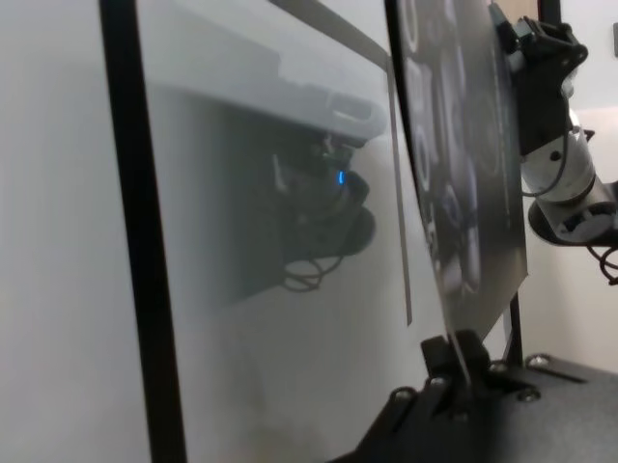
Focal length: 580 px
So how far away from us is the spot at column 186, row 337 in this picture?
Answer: 18.8 centimeters.
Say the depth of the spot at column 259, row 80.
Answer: 24.3 centimeters.
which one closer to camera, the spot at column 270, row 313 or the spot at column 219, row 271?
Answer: The spot at column 219, row 271.
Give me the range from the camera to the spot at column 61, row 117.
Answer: 14.5 centimeters.
